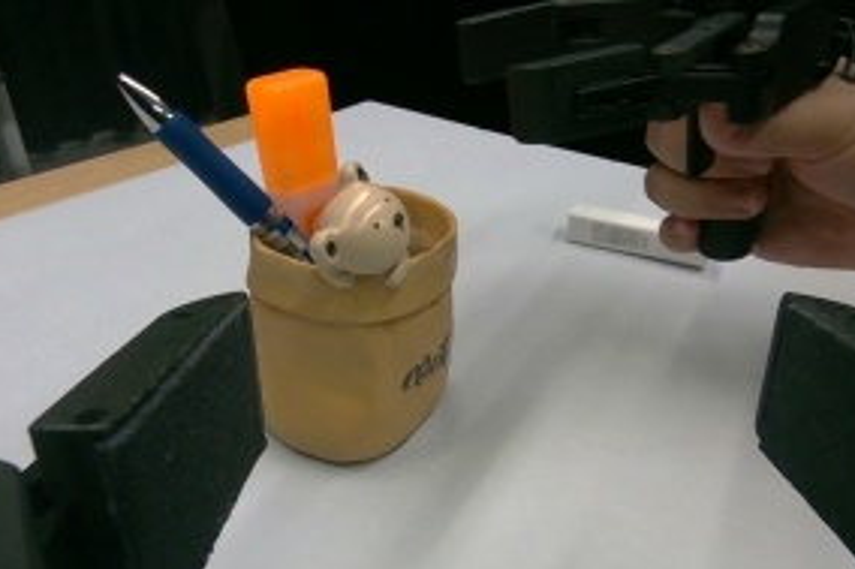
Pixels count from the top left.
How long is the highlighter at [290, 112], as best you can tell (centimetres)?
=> 5 centimeters.
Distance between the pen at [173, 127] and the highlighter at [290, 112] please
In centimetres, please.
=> 4 centimeters.
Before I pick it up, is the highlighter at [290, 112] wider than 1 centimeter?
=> Yes.
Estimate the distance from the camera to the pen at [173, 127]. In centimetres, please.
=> 19 centimeters.
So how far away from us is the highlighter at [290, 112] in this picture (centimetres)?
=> 21 centimeters.
